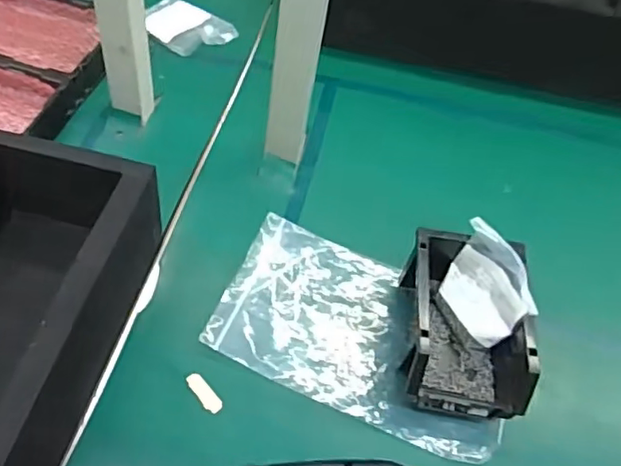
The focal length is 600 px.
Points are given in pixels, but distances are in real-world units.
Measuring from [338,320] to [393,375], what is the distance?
74 millimetres

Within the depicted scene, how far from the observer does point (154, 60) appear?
0.829m

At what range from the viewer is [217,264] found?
0.620 meters

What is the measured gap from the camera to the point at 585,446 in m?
0.615

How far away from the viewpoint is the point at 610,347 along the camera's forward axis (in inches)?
26.74

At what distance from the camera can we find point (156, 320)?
0.569m

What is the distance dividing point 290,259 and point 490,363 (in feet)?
0.709

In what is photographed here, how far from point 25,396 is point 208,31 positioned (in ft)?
2.076

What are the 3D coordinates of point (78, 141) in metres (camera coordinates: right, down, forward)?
(-0.291, -0.114, 0.716)

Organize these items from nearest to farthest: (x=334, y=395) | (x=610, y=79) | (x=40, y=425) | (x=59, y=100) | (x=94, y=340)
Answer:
(x=40, y=425)
(x=94, y=340)
(x=334, y=395)
(x=59, y=100)
(x=610, y=79)

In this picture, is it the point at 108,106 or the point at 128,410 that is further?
the point at 108,106

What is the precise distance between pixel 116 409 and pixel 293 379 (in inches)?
6.61

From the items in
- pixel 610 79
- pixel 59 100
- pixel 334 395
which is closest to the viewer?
pixel 334 395

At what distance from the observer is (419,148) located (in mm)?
785

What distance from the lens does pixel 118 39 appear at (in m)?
0.643

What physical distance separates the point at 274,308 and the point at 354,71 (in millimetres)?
430

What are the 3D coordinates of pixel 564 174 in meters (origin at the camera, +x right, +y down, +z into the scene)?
(0.285, -0.065, 0.767)

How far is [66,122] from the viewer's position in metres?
0.730

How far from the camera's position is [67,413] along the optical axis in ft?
1.583

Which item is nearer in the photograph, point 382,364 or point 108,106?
point 382,364

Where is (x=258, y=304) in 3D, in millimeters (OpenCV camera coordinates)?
(-54, 73, 598)

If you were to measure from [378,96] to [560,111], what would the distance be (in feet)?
0.742

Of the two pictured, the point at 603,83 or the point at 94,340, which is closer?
the point at 94,340
